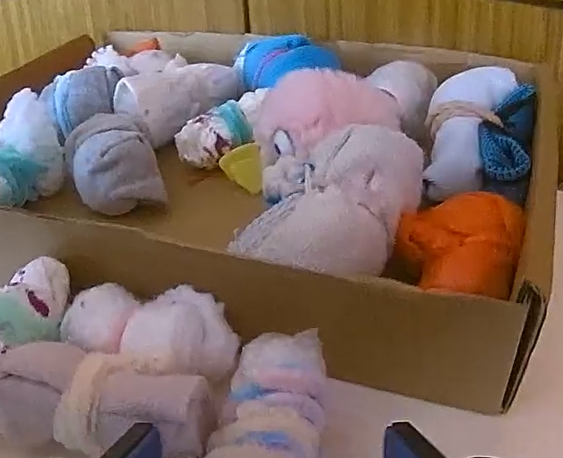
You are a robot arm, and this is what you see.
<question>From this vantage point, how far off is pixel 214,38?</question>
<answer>0.392m.</answer>
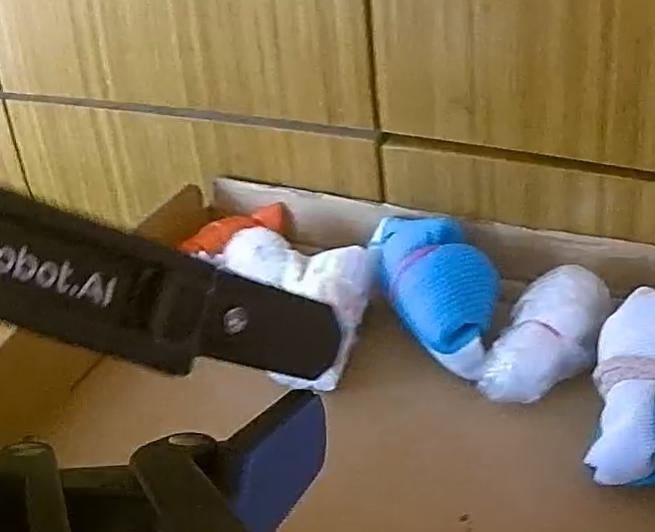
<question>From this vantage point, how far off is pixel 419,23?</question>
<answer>0.315m.</answer>
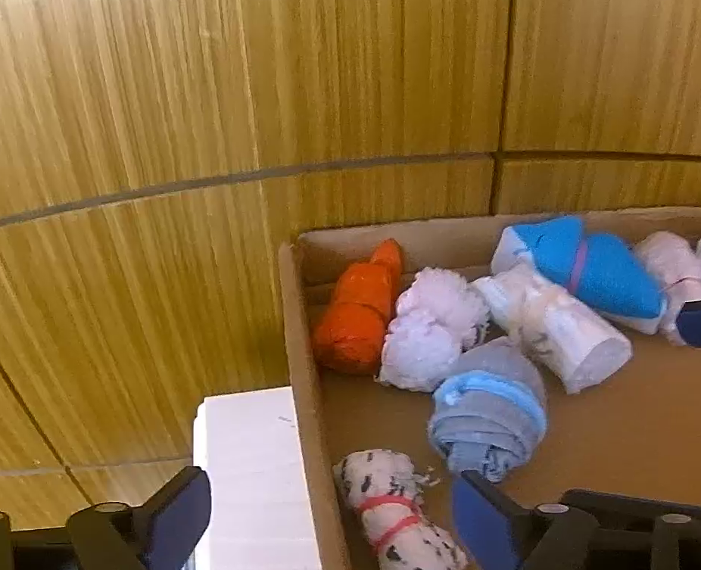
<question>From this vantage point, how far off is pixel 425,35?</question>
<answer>0.267m.</answer>
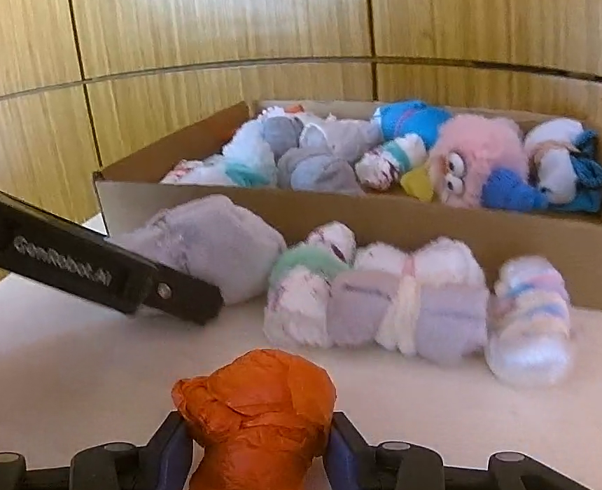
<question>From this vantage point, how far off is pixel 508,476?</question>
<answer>0.079m.</answer>
